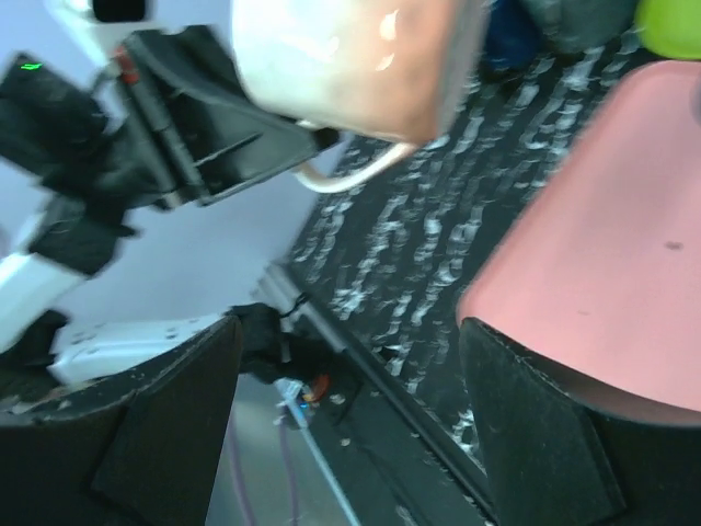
1. How much extra depth does pixel (x=446, y=420) have over pixel (x=351, y=42)?
27.8 cm.
2. Estimate the depth separation of pixel (x=152, y=70) relative to pixel (x=334, y=41).
7.6 cm.
3. Which has the larger depth value, pixel (x=668, y=185) or pixel (x=353, y=464)?
Pixel (x=353, y=464).
4. What's the z-distance of pixel (x=651, y=201) from the camera?
35.0 cm.
